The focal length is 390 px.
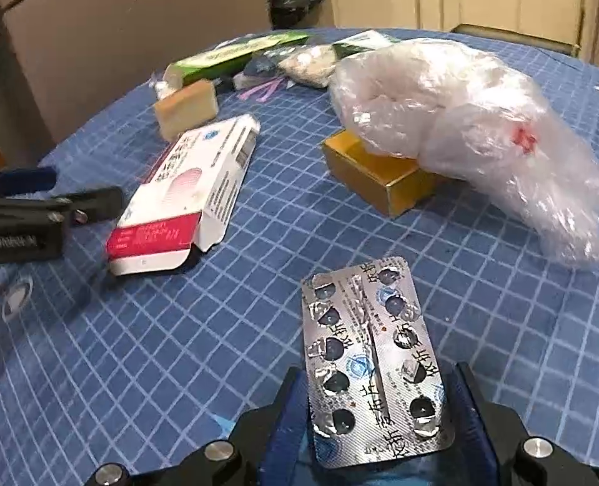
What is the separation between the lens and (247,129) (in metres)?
0.242

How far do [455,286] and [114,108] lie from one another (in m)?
0.482

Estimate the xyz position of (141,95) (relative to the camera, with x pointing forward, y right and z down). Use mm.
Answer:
(452, -216, -195)

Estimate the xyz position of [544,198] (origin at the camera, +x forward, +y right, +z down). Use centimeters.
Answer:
(12.3, 9.1, -1.9)

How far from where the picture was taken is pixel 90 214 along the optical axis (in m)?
0.176

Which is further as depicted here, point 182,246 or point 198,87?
point 198,87

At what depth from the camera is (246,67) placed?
0.332 m

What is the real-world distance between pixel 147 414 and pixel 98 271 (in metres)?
0.105

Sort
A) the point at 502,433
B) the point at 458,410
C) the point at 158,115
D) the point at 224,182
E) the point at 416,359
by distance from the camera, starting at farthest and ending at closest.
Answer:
the point at 158,115 > the point at 224,182 > the point at 416,359 > the point at 458,410 > the point at 502,433

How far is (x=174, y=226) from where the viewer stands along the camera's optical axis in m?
0.185

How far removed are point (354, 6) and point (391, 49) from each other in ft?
4.305

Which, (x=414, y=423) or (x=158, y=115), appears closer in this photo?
(x=414, y=423)

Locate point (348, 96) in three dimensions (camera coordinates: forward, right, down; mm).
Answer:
(154, 19, -63)

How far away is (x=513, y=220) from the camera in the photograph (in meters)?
0.160

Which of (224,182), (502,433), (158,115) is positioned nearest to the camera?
(502,433)

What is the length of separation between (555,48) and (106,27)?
8.011 feet

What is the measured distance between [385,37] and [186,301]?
0.831 feet

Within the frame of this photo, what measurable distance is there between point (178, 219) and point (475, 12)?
2.639m

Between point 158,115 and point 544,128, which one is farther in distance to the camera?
point 158,115

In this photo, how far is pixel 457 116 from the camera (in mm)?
123

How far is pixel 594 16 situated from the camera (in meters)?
0.653

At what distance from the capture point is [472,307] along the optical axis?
13.4cm

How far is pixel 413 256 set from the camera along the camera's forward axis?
15.7cm
